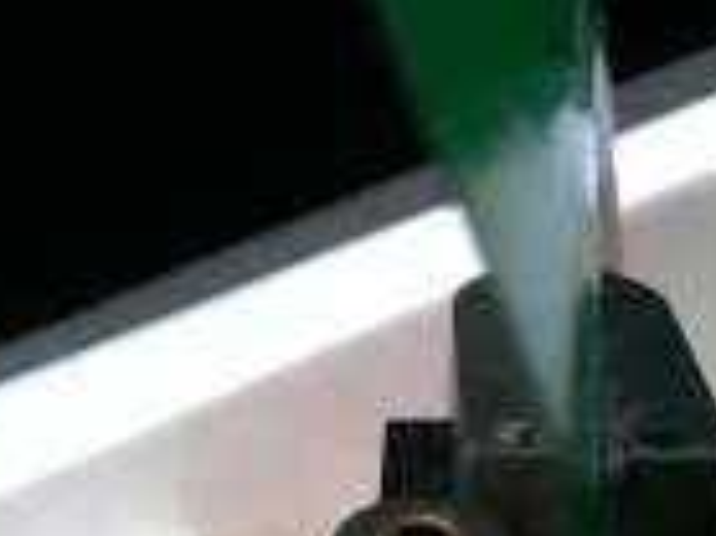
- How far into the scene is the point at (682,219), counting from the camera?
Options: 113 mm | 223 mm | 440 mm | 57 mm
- 223 mm
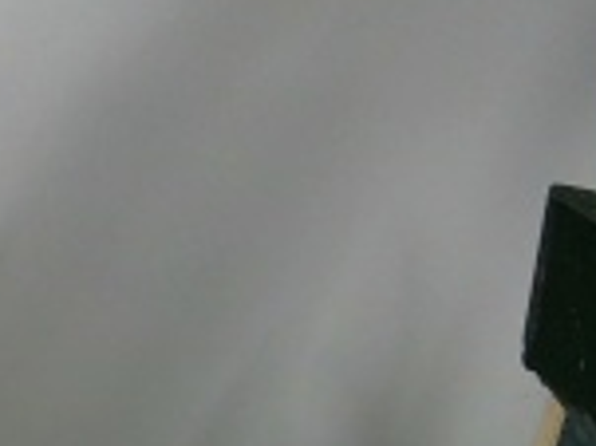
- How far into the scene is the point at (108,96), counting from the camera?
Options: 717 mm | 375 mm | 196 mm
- 196 mm
